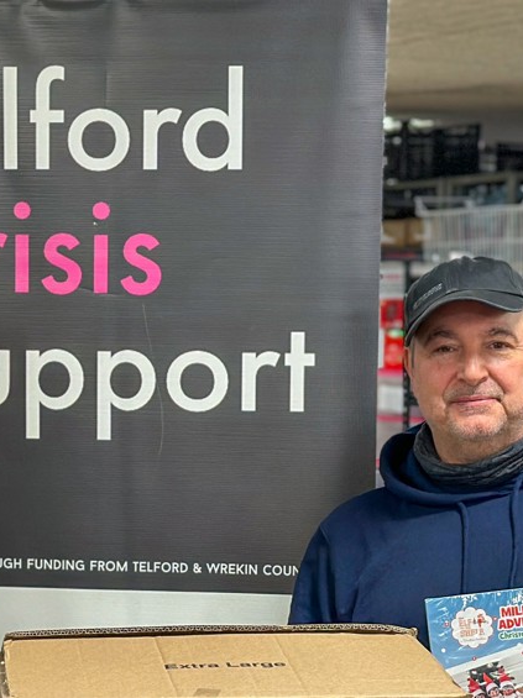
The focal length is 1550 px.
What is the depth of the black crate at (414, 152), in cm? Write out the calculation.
Edge pixels: (404, 124), (404, 181)
Actual span ≈ 29.4 cm
Span in pixels = 181 - 124 = 57 px
Depth = focal length * actual span / span in pixels = 1550 * 29.4 / 57 = 799.5 cm
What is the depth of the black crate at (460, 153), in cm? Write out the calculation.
Edge pixels: (458, 124), (458, 175)
Actual span ≈ 26.2 cm
Span in pixels = 175 - 124 = 51 px
Depth = focal length * actual span / span in pixels = 1550 * 26.2 / 51 = 796.3 cm
